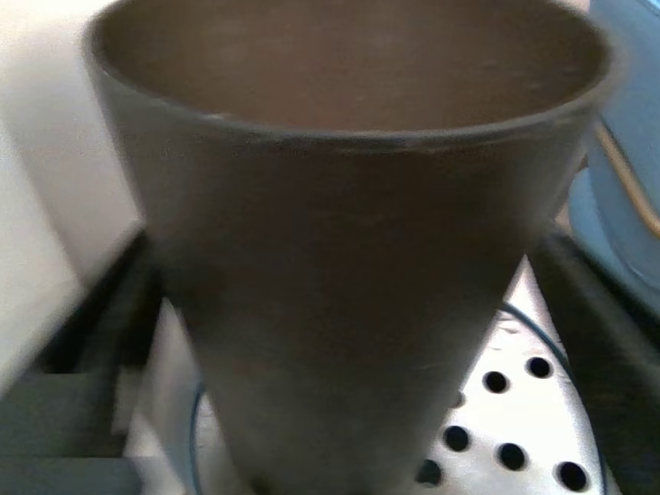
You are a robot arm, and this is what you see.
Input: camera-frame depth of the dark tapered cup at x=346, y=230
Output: about 73 millimetres
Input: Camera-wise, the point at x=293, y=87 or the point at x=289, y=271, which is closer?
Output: the point at x=289, y=271
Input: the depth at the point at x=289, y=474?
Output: about 140 millimetres
